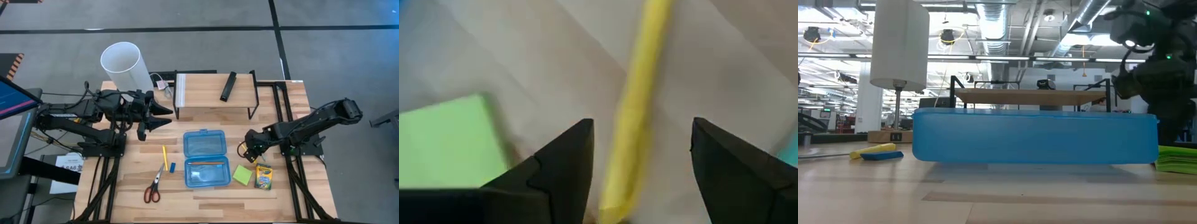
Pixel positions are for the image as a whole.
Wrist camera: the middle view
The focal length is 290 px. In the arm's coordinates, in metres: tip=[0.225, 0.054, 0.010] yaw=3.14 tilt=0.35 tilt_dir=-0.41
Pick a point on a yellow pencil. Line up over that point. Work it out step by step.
Yellow pencil: pixel (639, 89)
Going straight down, the gripper lands at: (651, 117)
Gap right in the picture ≈ -0.005 m
Gap up in the picture ≈ 0.013 m
Picture right, in the arm's axes = (cos(yaw), sin(yaw)) = (cos(3.14), sin(3.14)) = (-1.000, 0.002)
Picture up, in the arm's axes = (-sin(yaw), cos(yaw)) = (-0.002, -1.000)
Move = gap right * picture right + gap up * picture up = -0.005 * (-1.000, 0.002) + 0.013 * (-0.002, -1.000) = (0.005, -0.013) m
New position = tip + move = (0.225, 0.054) + (0.005, -0.013) = (0.230, 0.041) m
Distance to move = sqrt(0.005^2 + (-0.013)^2) = 0.014 m
Already lined up (within 0.02 m)? 0.014 < 0.02, so yes
